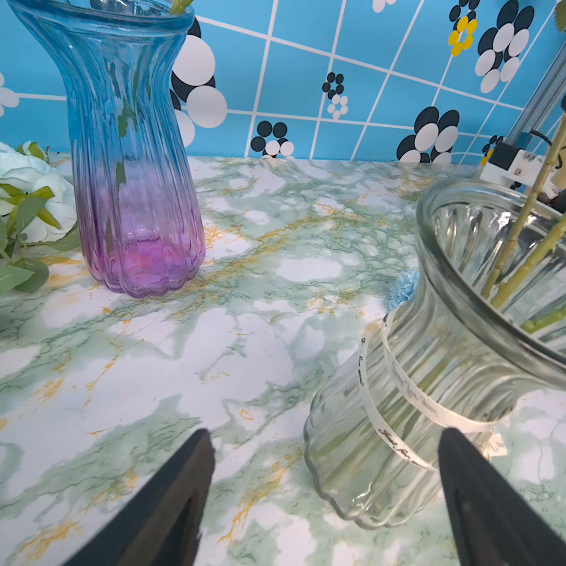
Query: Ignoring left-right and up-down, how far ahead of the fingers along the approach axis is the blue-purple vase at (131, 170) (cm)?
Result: 18.4 cm
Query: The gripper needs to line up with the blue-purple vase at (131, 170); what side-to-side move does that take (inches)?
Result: left: 5.7 in
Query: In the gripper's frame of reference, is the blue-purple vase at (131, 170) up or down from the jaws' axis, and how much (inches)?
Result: up: 1.6 in
